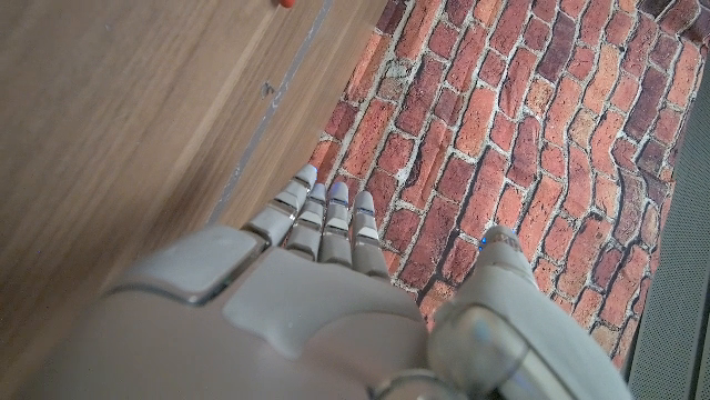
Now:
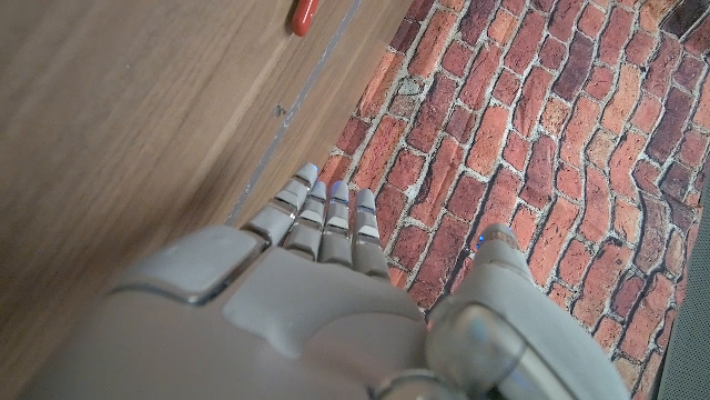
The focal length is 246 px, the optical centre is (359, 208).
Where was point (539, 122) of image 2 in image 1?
[524, 103]
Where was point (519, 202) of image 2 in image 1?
[506, 182]
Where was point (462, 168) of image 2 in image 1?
[450, 150]
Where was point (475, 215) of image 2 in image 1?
[464, 195]
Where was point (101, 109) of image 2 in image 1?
[80, 73]
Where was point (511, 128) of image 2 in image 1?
[498, 109]
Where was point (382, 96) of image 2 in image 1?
[369, 79]
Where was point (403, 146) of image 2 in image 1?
[392, 129]
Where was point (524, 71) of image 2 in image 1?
[509, 52]
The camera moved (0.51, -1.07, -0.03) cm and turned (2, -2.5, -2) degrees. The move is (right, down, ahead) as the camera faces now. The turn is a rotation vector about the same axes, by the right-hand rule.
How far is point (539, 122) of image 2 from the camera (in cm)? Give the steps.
Match in image 1: (524, 103)
Lens distortion: small, but non-square pixels can throw off triangulation
Depth ≈ 58.3 cm
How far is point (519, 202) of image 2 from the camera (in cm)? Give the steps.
Match in image 1: (506, 182)
Lens distortion: small
With the camera's turn undone = (506, 182) rotated by (-2, 2.5, 2) degrees = (521, 196)
Parallax in y = 196 - 202 = -6 px, too small to triangulate
Depth ≈ 52.3 cm
